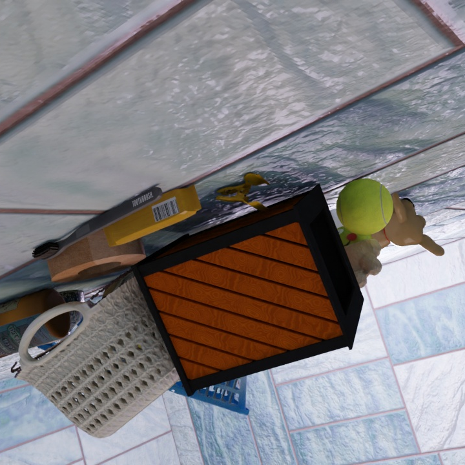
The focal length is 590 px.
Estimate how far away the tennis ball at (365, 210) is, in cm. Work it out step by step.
Edges: (365, 178), (365, 235)
True size ≈ 6.6 cm
Apparent size = 235 - 178 = 57 px
Depth = focal length · true size / apparent size = 590 · 6.6 / 57 = 68.3 cm
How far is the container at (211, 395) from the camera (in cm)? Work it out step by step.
Edges: (40, 346), (246, 401)
True size ≈ 38.7 cm
Apparent size = √((246 - 40)² + (401 - 346)²) = 213 px
Depth = focal length · true size / apparent size = 590 · 38.7 / 213 = 107.2 cm
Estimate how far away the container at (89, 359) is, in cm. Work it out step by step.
Edges: (17, 377), (152, 317)
True size ≈ 17.6 cm
Apparent size = √((152 - 17)² + (377 - 317)²) = 148 px
Depth = focal length · true size / apparent size = 590 · 17.6 / 148 = 70.2 cm
